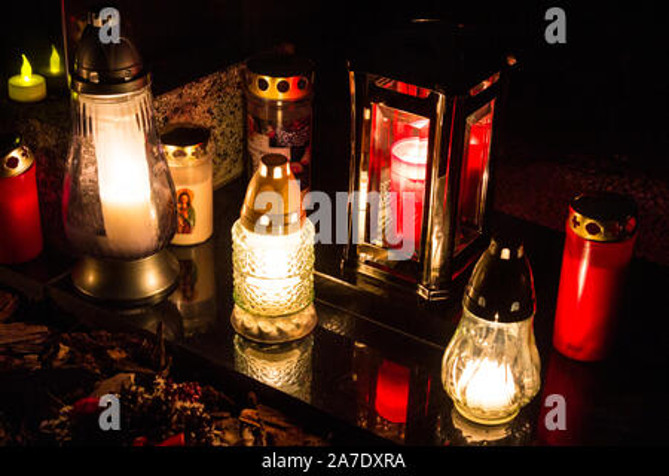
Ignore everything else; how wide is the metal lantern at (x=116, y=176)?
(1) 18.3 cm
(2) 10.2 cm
2

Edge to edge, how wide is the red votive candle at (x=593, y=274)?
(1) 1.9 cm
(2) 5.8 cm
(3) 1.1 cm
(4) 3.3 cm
2

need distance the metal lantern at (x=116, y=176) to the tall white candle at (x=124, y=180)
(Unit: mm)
9 mm.

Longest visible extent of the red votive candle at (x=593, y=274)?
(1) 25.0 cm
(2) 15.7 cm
2

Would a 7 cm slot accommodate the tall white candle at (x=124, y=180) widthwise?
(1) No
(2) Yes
2

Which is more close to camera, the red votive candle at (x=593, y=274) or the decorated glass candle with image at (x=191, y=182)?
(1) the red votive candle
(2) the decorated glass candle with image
1

